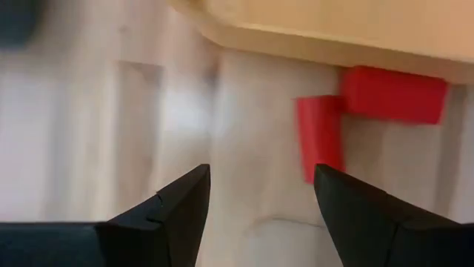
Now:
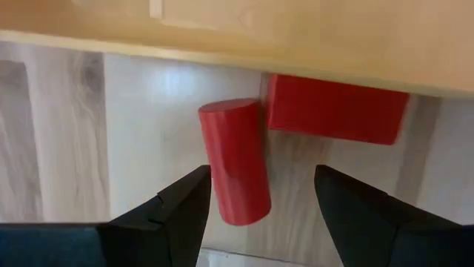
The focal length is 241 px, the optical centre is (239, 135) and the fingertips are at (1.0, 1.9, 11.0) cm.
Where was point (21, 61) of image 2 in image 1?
[161, 64]
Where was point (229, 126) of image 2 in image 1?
[319, 114]
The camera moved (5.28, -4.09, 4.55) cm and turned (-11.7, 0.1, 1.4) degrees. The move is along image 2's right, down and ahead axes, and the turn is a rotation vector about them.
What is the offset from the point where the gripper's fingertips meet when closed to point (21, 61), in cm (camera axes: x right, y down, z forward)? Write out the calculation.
Same point in image 1: (161, 64)
Lens distortion: small
Without the rotation = (161, 64) rotated by (11.7, -0.1, -1.4) degrees = (151, 8)
Parallax in x = 151 − 21 = 130 px
Pixels from centre = 151 − 239 = -88 px
Depth = (focal length × move right − pixels from centre × move ahead) / parallax = (241 × 5.28 − (-88) × 4.55) / 130 = (1272.48 − (-400.4)) / 130 = 1672.88 / 130 = 12.9 cm
Right of the camera ≈ -11.9 cm
Down from the camera ≈ -4.0 cm
From the fingertips = (right, down, depth) − fingertips = (-11.9, -4.0, 12.9) − (1.0, 1.9, 11.0) = (-12.9, -5.9, 1.9) cm
Between the fingers? no
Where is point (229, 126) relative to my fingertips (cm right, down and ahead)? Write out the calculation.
Same point in image 1: (319, 114)
Lens distortion: small
Without the rotation = (319, 114) rotated by (11.7, -0.1, -1.4) degrees = (321, 61)
Parallax in x = 321 − 229 = 92 px
Pixels from centre = 321 − 239 = 82 px
Depth = (focal length × move right − pixels from centre × move ahead) / parallax = (241 × 5.28 − 82 × 4.55) / 92 = (1272.48 − 373.1) / 92 = 899.38 / 92 = 9.8 cm
Right of the camera = (x − centre x) × depth / focal length = (229 − 239) × 9.8 / 241 = -0.4 cm
Down from the camera = (y − centre y) × depth / focal length = (126 − 135) × 9.8 / 241 = -0.4 cm
From the fingertips = (right, down, depth) − fingertips = (-0.4, -0.4, 9.8) − (1.0, 1.9, 11.0) = (-1.4, -2.3, -1.2) cm
Between the fingers? no
